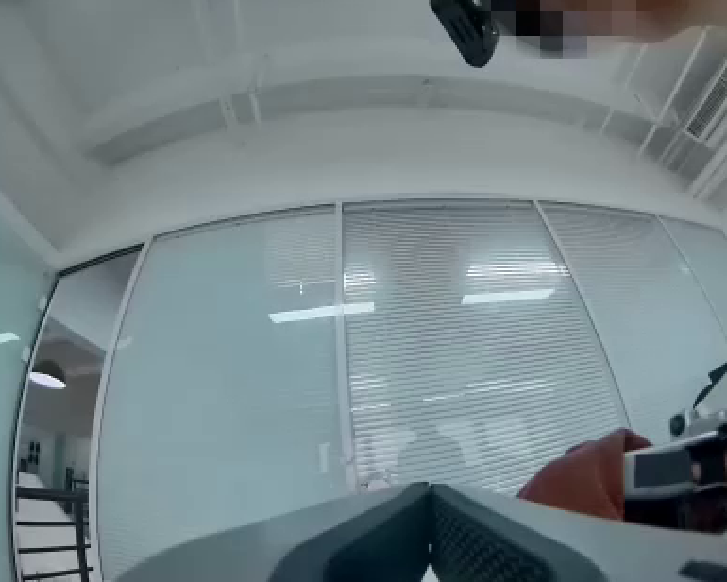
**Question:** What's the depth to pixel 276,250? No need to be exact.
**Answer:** Judging by eye, pixel 276,250 is 137 centimetres from the camera.

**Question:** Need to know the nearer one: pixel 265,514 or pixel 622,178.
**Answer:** Weighing pixel 265,514 against pixel 622,178 for camera distance, the nearer is pixel 265,514.

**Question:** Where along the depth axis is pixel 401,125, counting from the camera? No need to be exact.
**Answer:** The estimated depth of pixel 401,125 from the camera is 193 centimetres.

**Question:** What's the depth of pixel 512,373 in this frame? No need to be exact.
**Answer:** Seen from the camera, pixel 512,373 lies at a depth of 93 centimetres.

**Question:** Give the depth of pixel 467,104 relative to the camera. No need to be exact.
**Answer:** The image puts pixel 467,104 at a depth of 204 centimetres.

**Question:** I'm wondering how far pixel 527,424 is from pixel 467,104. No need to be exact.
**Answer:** Measured in 3D, the distance from pixel 467,104 to pixel 527,424 is 234 centimetres.

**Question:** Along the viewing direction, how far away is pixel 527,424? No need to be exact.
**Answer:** The range from the camera to pixel 527,424 is 82 centimetres.

